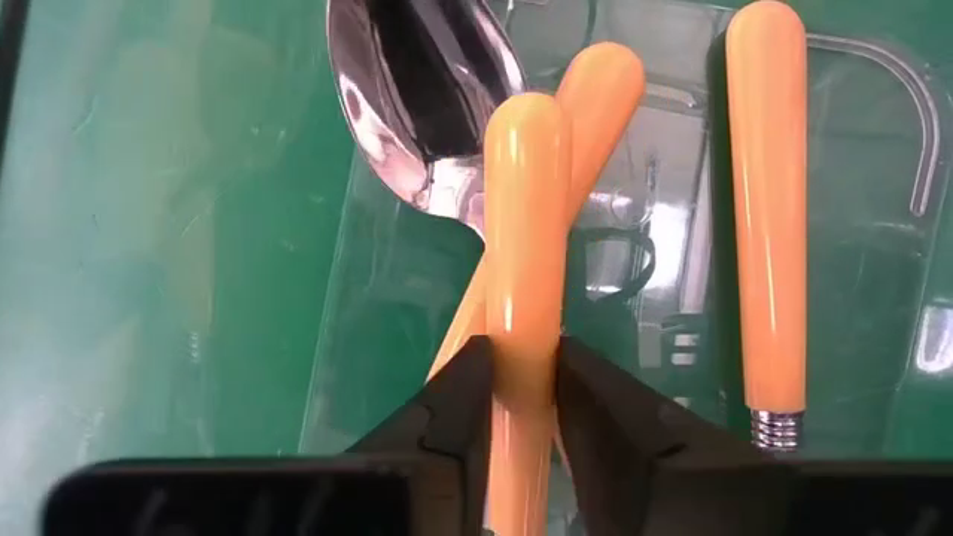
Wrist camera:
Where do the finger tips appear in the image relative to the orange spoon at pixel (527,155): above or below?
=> below
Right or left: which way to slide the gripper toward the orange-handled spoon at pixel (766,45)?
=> right
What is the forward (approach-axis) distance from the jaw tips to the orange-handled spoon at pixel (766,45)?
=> about 0.014 m
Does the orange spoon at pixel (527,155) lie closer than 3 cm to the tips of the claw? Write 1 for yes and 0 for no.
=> 0
